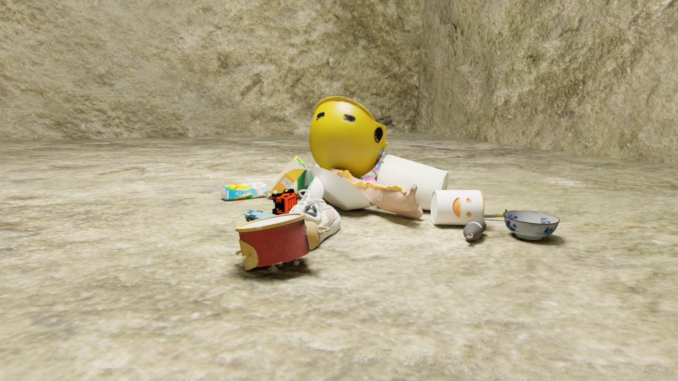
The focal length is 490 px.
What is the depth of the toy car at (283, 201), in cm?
118.1
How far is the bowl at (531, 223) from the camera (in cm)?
104.2
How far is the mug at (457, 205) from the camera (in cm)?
111.6
